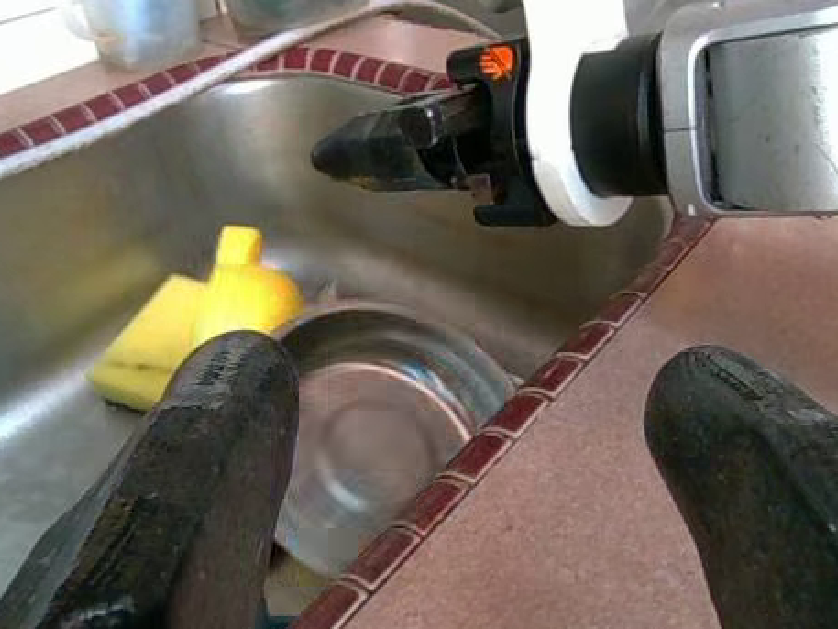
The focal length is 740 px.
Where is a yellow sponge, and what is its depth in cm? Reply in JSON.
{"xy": [132, 373], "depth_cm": 44.3}
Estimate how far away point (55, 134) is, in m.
0.41
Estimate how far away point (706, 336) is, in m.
0.23
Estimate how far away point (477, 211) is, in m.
0.26
